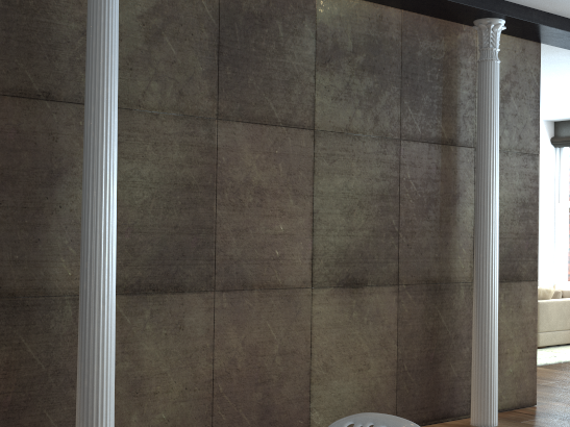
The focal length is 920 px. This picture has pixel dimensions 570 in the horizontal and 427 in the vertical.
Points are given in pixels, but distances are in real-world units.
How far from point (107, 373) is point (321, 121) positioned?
7.08 ft

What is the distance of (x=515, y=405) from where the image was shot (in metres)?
7.04

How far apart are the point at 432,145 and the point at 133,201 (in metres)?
2.36

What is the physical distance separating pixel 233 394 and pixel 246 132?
156 centimetres

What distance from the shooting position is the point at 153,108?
5.22m

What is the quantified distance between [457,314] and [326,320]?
1.23 metres

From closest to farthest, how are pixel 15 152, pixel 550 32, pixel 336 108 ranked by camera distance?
1. pixel 15 152
2. pixel 336 108
3. pixel 550 32

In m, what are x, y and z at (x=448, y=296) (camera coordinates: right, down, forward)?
(1.18, 0.60, 6.61)

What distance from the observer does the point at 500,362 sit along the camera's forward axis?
22.8 feet

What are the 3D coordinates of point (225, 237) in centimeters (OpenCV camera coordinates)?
(-34, 14, 549)

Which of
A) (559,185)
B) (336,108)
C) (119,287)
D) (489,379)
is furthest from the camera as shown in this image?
(559,185)

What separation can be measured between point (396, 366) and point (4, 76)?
3.16 m

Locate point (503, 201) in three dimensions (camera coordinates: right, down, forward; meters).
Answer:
(1.68, -0.09, 6.98)

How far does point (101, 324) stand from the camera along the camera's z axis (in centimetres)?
469

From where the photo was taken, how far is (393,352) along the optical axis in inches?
247

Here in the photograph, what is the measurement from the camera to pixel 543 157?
1263 cm

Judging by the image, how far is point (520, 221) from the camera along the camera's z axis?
7.10 metres

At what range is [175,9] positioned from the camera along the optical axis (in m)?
5.31

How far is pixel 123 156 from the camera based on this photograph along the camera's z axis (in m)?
5.11

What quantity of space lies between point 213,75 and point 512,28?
2533mm

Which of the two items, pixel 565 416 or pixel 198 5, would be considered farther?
pixel 565 416

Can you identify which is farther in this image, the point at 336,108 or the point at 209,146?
the point at 336,108

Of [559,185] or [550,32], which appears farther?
[559,185]
